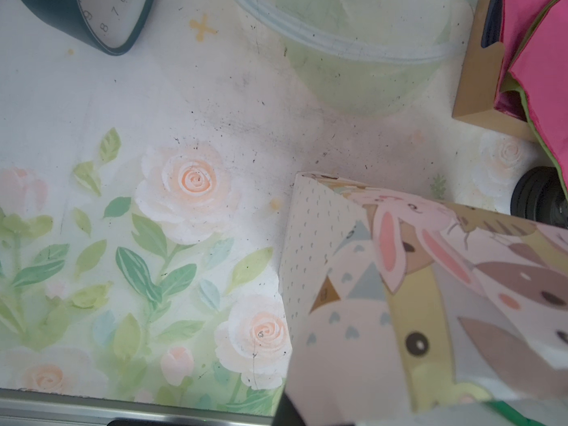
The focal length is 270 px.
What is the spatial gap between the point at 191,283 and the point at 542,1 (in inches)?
17.84

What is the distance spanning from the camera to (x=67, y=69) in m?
0.25

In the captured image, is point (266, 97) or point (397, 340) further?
point (266, 97)

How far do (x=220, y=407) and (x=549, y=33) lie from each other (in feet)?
1.72

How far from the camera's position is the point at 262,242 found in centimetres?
29.9

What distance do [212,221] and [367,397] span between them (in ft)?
0.81

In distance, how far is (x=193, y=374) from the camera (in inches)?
12.39

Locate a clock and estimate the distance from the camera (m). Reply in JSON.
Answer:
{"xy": [102, 8], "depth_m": 0.215}

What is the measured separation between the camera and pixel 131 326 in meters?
0.30

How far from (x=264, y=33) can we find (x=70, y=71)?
0.17m

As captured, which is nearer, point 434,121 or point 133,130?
point 133,130

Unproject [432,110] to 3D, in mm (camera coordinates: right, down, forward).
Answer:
(173, -111, 297)

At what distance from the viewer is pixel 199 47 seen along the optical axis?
26.2 cm

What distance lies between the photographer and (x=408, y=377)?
0.06 m

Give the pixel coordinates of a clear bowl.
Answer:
[355,43]

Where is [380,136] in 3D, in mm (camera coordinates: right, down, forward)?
(109, -81, 295)

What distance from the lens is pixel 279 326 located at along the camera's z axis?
0.32 metres

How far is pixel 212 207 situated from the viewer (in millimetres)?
287
